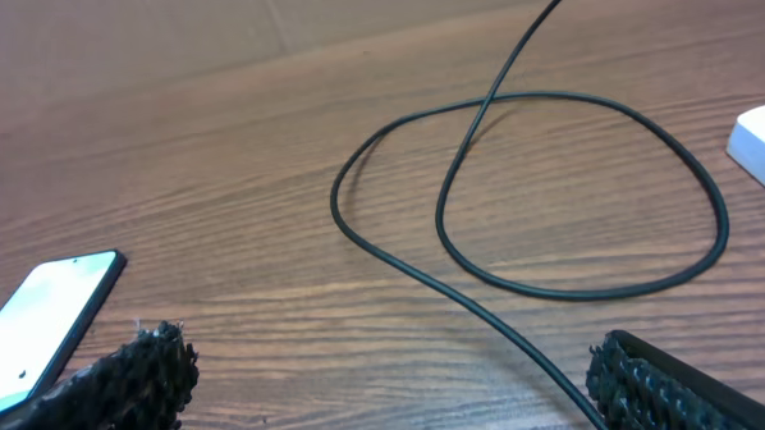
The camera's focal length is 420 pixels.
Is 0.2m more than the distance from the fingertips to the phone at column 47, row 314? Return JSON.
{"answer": false}
